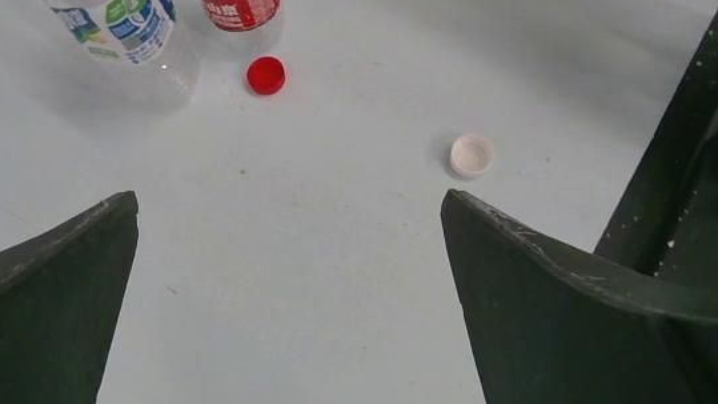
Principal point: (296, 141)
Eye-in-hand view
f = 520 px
Input: Please provide the camera-relative position of the red label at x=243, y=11 as an (x, y, z) triple in m, using the convention x right, y down, z forward.
Output: (-0.040, -0.098, 0.394)
